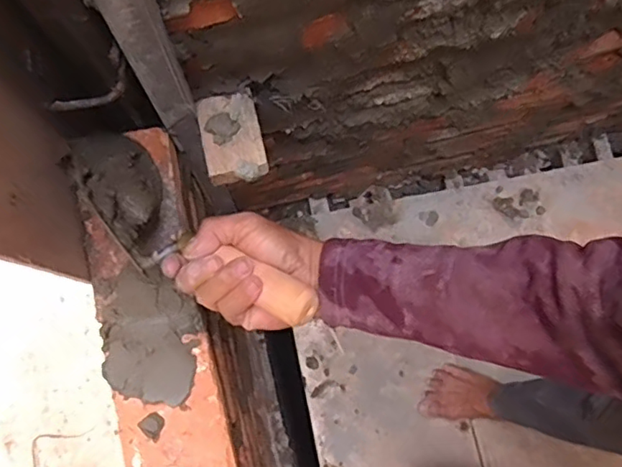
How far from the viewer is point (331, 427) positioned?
1.080 m

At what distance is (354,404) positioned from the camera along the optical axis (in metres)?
1.095

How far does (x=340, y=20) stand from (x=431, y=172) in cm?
71.7

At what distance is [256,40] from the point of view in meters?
0.504

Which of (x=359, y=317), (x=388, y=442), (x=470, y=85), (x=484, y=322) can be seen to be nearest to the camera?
(x=484, y=322)

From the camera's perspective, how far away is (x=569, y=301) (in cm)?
34.5

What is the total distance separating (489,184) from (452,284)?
845mm

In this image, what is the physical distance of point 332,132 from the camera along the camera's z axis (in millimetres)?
784

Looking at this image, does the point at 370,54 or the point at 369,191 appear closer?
the point at 370,54

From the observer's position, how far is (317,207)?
1190 mm

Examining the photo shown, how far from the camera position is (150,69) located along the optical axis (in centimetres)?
46.0

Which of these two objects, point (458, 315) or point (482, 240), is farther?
point (482, 240)

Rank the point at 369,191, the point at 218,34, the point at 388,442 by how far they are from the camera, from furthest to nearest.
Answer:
1. the point at 369,191
2. the point at 388,442
3. the point at 218,34

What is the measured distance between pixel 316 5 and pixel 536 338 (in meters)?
0.312

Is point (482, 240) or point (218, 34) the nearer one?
point (218, 34)

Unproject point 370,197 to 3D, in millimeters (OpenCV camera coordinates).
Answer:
(125, -74, 1190)

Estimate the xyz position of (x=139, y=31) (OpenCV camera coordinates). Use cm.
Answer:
(-12.2, -14.4, 40.7)

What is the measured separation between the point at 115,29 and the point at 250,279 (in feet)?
0.654

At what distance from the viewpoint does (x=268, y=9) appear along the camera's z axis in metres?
0.457

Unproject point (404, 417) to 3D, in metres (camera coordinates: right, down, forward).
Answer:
(0.179, 0.352, 1.096)

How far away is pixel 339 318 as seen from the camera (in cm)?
43.5

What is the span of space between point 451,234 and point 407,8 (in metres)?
0.727

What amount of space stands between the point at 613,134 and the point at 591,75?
48.4cm
